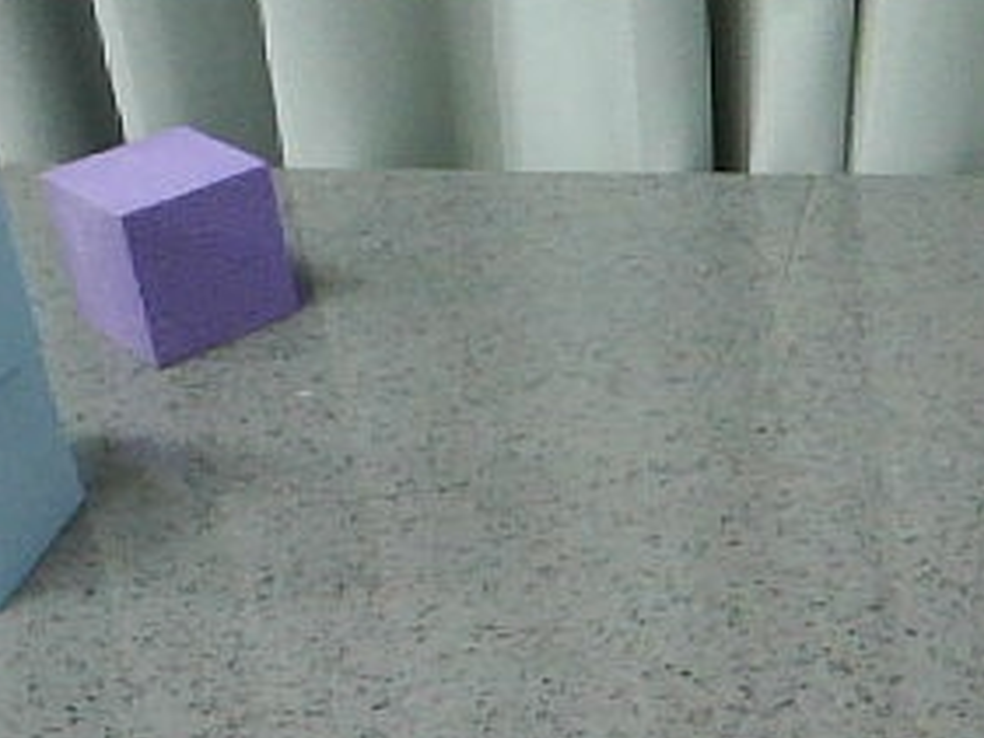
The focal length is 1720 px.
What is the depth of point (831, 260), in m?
0.652
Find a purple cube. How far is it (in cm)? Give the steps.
Location: (173, 243)
Opposite edges: (70, 280), (279, 210)
Span in pixels = √((279 - 70)² + (280 - 210)²) = 220 px
True span ≈ 8.3 cm
Distance from the camera = focal length × true span / span in pixels = 1720 × 8.3 / 220 = 64.9 cm
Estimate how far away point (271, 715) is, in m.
0.448
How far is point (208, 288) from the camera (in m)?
0.618
